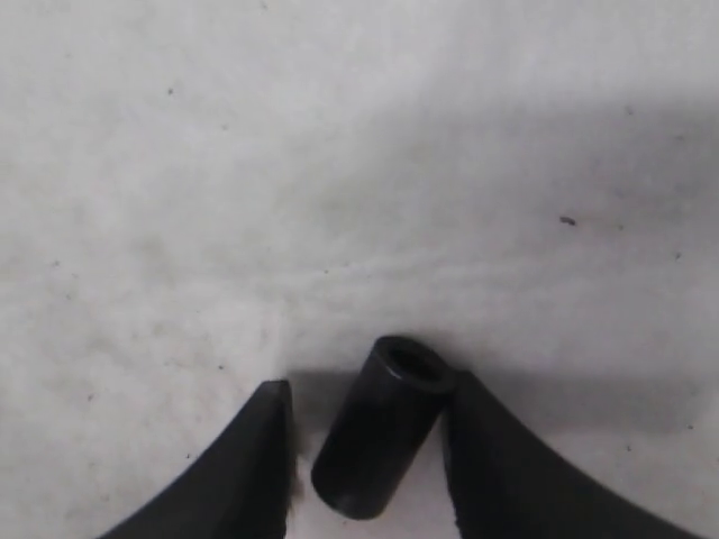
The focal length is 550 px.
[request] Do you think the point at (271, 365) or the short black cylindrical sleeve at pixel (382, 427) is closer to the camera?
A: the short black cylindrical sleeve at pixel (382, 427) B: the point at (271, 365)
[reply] A
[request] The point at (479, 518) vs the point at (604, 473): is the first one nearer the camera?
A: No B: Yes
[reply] B
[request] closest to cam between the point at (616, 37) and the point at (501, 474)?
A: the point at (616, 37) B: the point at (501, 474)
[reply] B
